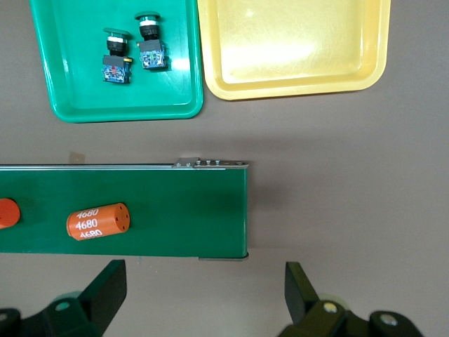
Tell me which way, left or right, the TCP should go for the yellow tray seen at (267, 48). right
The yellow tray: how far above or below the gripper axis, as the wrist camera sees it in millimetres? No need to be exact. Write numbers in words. up: two hundred sixteen millimetres
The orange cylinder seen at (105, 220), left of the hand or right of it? left
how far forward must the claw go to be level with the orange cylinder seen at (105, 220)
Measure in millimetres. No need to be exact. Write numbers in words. two hundred thirty-six millimetres
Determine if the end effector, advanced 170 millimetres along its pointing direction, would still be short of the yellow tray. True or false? true
